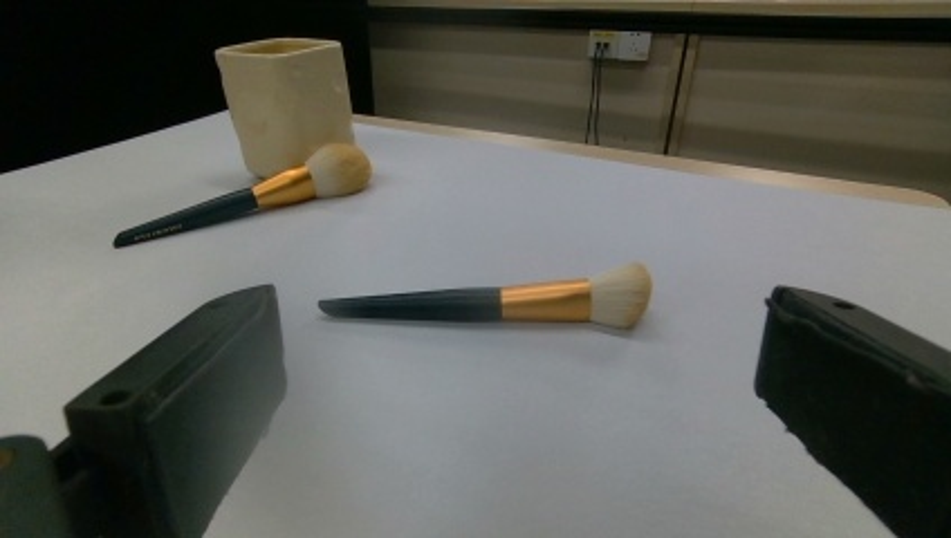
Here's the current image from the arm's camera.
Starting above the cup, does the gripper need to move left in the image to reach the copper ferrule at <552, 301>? no
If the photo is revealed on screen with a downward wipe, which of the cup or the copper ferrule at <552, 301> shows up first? the cup
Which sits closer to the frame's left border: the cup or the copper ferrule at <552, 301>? the cup
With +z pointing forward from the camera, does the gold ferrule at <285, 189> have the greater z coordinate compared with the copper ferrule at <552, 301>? yes
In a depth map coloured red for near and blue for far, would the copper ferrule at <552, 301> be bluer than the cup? no
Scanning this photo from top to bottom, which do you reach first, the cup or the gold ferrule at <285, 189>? the cup
